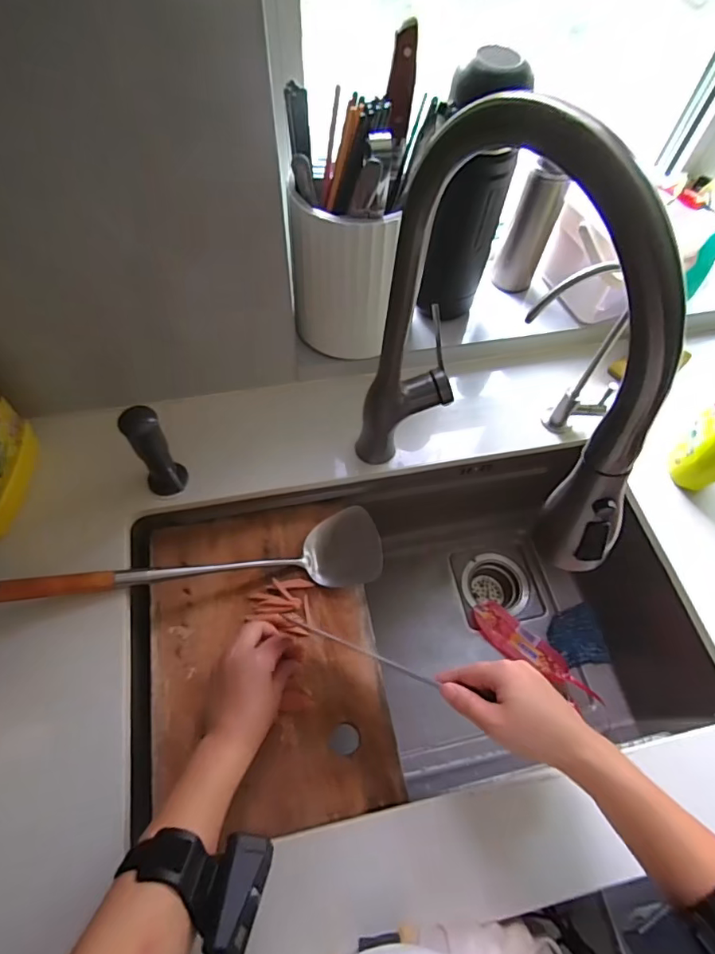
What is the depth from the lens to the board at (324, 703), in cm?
55.6
